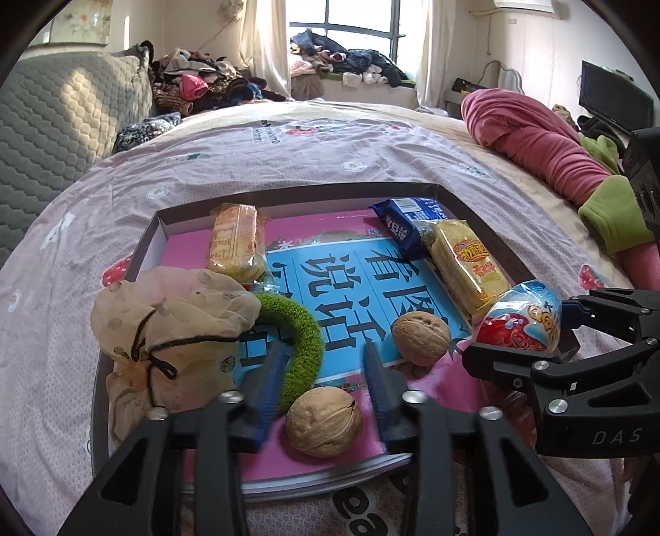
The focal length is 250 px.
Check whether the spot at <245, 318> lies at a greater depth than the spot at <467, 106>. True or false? False
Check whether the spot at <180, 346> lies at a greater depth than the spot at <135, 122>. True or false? False
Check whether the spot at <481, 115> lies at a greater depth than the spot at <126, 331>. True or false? True
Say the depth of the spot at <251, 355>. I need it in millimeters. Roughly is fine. 141
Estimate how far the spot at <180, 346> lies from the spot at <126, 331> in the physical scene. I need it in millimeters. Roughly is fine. 28
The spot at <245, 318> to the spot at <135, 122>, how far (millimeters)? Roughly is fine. 1310
